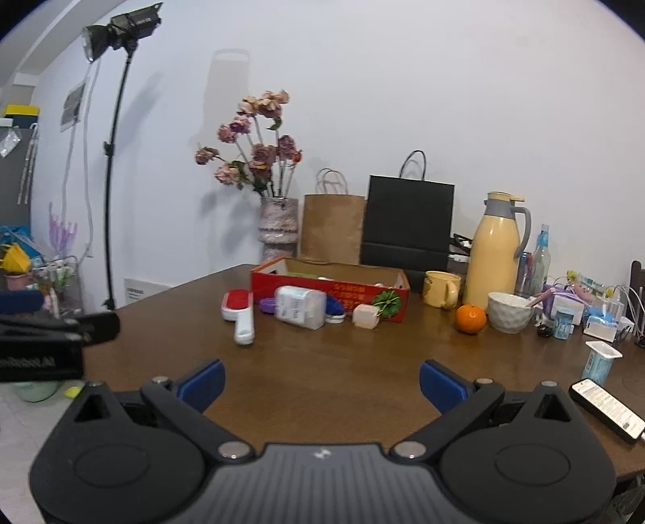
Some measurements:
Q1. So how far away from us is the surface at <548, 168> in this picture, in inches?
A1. 29.0

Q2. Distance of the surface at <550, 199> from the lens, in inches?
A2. 30.0

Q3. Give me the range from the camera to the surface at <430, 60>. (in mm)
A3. 754

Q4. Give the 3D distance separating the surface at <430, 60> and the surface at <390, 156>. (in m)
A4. 0.411

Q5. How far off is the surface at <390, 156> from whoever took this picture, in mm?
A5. 884

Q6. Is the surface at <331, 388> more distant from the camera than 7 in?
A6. yes

